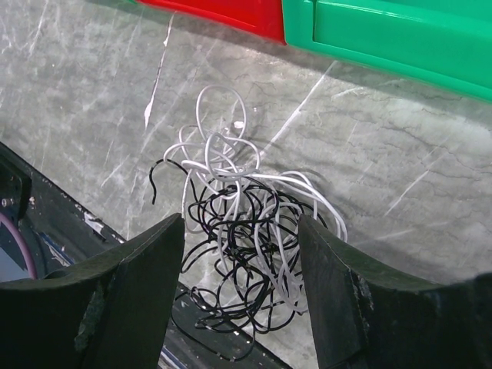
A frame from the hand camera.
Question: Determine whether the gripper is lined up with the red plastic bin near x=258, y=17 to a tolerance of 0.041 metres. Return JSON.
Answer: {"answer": false}

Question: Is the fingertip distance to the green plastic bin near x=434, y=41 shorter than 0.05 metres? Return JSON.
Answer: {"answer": false}

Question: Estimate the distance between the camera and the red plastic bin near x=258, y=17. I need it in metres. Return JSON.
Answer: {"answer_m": 0.146}

